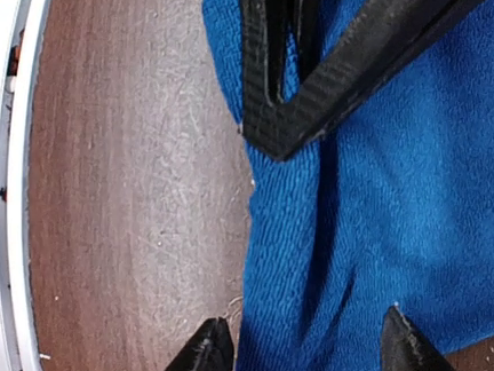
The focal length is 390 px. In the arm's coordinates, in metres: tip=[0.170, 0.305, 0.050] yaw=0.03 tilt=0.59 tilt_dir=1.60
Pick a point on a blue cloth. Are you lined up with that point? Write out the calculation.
Blue cloth: at (486, 195)
Spot straight below the gripper: (306, 318)
Gap right in the picture ≈ 0.064 m
Gap up in the picture ≈ 0.036 m
Picture right, in the arm's axes = (cos(yaw), sin(yaw)) = (cos(0.03), sin(0.03)) = (1.000, 0.030)
Picture up, in the arm's axes = (-sin(yaw), cos(yaw)) = (-0.030, 1.000)
Move = gap right × picture right + gap up × picture up = 0.064 × (1.000, 0.030) + 0.036 × (-0.030, 1.000) = (0.063, 0.038) m
Goal = tip + move = (0.170, 0.305) + (0.063, 0.038) = (0.233, 0.343) m
Distance to move = √(0.063² + 0.038²) = 0.074 m
Lined up (within 0.02 m)? 0.074 ≥ 0.02, so no
